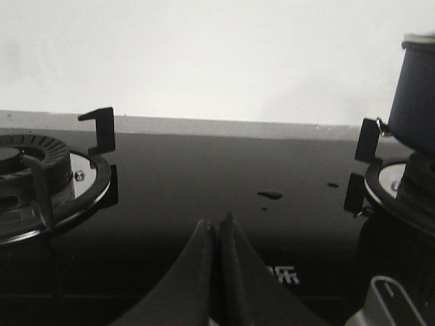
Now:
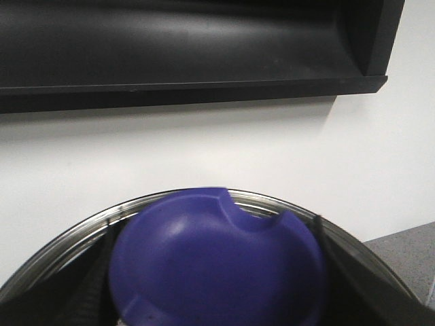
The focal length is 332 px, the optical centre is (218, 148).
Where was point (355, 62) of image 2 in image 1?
out of view
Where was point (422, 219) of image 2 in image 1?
out of view
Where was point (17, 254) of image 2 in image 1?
[220, 41]
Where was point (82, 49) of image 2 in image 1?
out of view
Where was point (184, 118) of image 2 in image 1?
out of view
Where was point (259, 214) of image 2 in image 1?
out of view
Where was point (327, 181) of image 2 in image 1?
out of view
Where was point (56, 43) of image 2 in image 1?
out of view
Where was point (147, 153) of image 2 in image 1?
out of view
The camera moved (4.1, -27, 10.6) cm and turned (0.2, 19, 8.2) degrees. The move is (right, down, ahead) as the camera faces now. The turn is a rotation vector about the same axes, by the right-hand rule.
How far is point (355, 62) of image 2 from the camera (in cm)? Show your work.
Match in image 1: out of view, so can't triangulate
Estimated depth ~ 41.9 cm
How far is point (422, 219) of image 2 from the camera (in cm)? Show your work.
Match in image 1: out of view, so can't triangulate
Estimated depth ~ 68.7 cm
